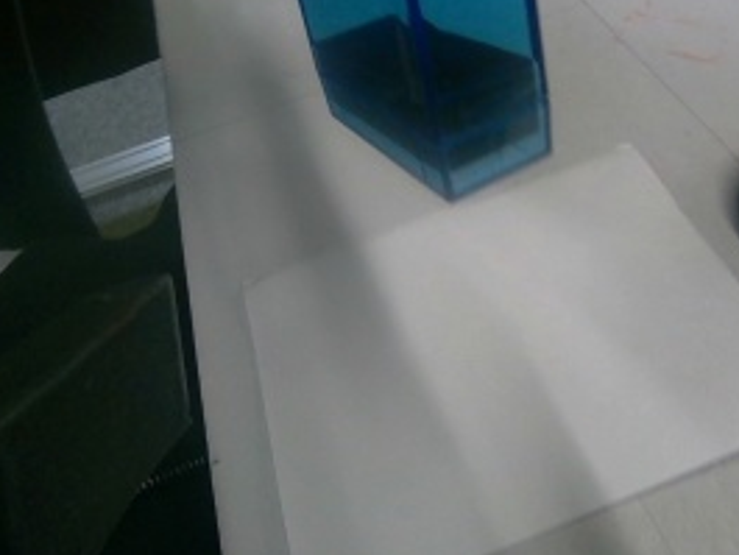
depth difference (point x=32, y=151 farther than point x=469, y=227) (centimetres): 18
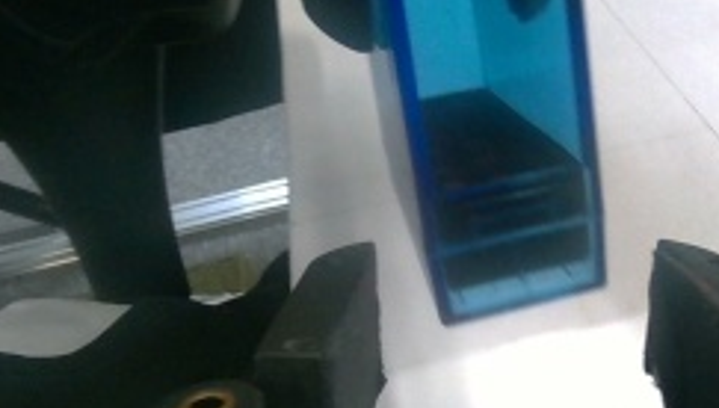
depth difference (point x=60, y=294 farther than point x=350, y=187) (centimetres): 104
